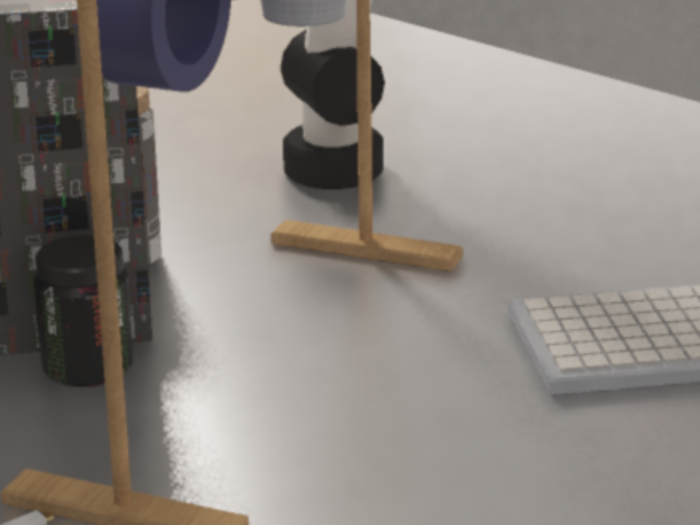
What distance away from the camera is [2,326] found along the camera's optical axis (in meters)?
1.345

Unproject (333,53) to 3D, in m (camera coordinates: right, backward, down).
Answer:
(-0.015, -1.586, -0.182)

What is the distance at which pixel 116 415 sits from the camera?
1118 mm

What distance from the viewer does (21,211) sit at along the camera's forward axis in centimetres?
131.0

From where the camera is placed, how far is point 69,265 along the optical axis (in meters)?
1.273

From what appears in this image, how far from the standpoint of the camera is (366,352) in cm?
135.2

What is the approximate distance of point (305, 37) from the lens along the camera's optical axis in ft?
5.304

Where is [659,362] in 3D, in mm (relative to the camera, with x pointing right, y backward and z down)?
(220, -1300, 71)

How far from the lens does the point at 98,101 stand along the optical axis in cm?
103.2

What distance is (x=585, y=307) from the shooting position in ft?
4.514

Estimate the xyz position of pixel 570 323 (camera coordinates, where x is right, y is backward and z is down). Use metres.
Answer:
(0.164, -1.352, 0.045)

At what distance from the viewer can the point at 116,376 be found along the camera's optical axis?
3.632 ft
